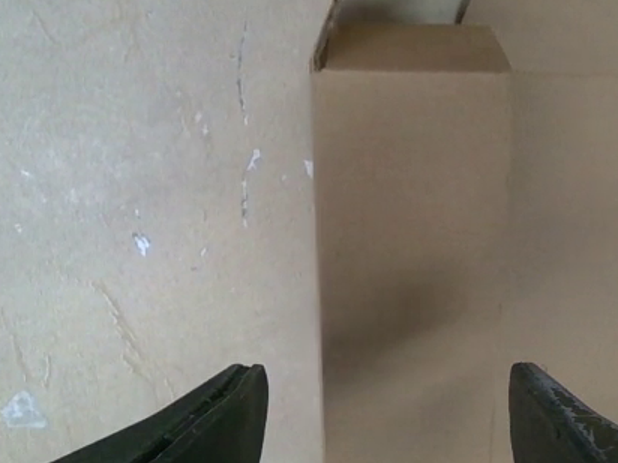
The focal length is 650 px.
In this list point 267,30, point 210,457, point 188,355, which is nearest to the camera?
point 210,457

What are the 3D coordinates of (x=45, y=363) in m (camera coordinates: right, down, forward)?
(-0.102, 0.053, 0.271)

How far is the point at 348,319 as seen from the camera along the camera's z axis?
17.2cm

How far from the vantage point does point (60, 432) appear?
10.95 inches

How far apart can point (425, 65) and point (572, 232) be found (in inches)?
5.60

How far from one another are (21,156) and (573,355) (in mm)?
239

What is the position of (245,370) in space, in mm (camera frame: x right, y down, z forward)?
(-12, 29, 135)

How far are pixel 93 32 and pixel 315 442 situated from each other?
184mm

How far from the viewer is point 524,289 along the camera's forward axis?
0.889 ft

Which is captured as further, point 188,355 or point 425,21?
point 188,355

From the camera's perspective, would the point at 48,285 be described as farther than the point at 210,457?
Yes

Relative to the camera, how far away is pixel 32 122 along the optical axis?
25.1 cm

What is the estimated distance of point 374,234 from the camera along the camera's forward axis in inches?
6.51

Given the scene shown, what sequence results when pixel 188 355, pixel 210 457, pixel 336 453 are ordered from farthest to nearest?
1. pixel 188 355
2. pixel 336 453
3. pixel 210 457

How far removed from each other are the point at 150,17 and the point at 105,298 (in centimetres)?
10.7

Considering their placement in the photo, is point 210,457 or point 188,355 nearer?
point 210,457

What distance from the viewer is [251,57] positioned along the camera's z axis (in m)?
0.248

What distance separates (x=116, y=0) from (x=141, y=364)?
0.451 feet

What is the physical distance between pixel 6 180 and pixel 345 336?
15.1 cm

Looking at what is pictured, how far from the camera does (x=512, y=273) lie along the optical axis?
10.59 inches

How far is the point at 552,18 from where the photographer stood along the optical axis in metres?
0.246

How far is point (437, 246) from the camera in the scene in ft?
0.543

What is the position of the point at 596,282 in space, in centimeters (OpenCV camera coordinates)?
(12.8, 2.2, 27.1)
